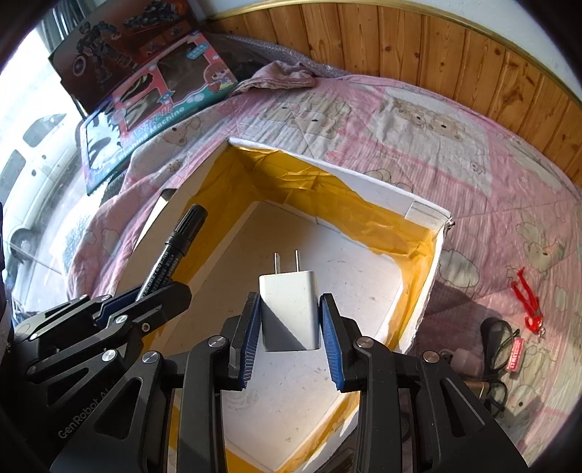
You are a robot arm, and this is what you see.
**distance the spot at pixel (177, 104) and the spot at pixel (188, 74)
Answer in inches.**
4.0 in

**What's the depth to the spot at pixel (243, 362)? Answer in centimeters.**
7.1 cm

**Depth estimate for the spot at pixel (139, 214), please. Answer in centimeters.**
37.2 cm

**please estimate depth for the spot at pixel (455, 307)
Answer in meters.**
0.203 m

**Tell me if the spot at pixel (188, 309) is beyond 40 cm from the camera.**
no

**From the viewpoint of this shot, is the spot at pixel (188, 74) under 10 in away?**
no

